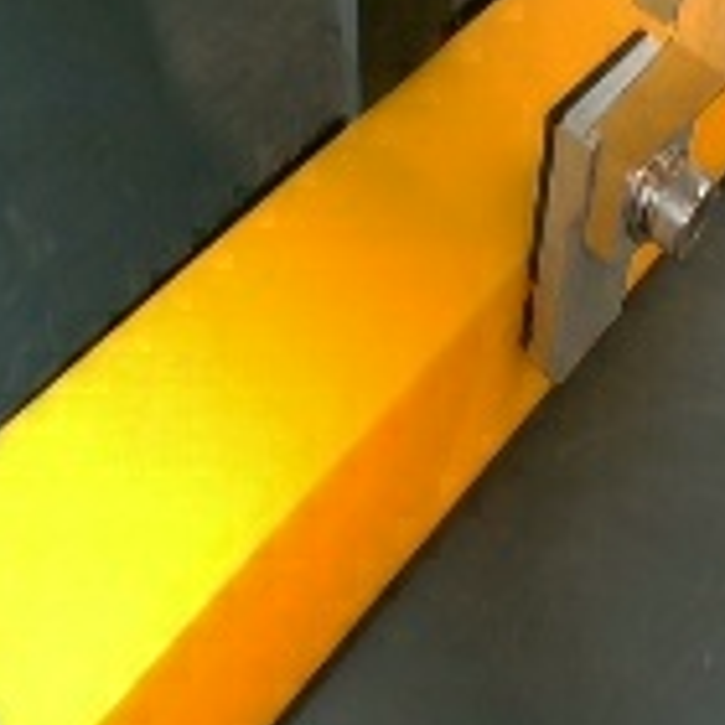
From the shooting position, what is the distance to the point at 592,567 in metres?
0.144

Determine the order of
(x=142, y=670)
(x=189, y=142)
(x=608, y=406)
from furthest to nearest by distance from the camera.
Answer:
1. (x=189, y=142)
2. (x=608, y=406)
3. (x=142, y=670)

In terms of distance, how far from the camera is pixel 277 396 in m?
0.113

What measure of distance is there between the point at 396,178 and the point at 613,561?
0.065 metres

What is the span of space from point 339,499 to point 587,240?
0.146 feet

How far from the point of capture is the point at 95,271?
17.2 centimetres

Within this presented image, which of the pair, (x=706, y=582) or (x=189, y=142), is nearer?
(x=706, y=582)

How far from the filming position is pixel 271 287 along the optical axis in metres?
0.122

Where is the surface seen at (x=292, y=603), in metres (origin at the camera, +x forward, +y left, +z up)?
(0.115, 0.010, -0.026)

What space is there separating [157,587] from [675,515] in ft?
0.314

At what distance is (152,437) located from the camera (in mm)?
110

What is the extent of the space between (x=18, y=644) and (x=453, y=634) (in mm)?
72

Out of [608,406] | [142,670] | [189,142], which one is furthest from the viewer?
[189,142]

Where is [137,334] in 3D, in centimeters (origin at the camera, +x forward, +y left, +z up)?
(11.8, 3.2, 0.3)

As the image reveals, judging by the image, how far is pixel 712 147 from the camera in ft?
0.536

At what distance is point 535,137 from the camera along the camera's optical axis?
13.6cm

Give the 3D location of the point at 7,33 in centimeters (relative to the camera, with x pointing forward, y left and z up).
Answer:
(16.5, 6.9, 4.8)

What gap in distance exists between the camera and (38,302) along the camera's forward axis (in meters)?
0.167

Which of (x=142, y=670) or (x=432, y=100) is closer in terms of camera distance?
(x=142, y=670)

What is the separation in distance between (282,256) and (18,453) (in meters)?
0.042

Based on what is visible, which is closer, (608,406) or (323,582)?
(323,582)

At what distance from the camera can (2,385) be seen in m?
0.163

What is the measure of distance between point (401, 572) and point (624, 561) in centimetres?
4.1
